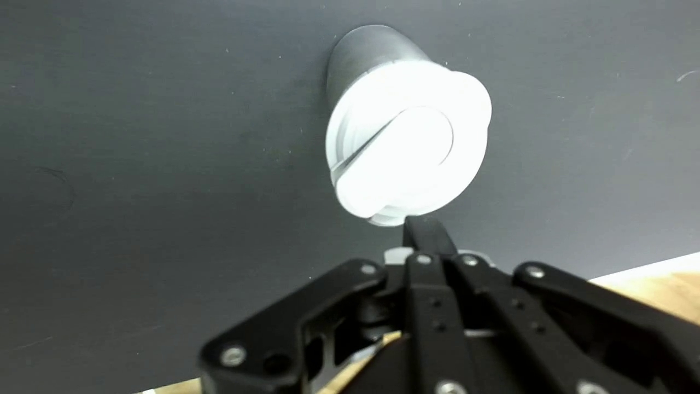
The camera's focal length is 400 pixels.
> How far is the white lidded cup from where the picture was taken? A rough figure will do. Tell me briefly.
Maybe 198 millimetres.
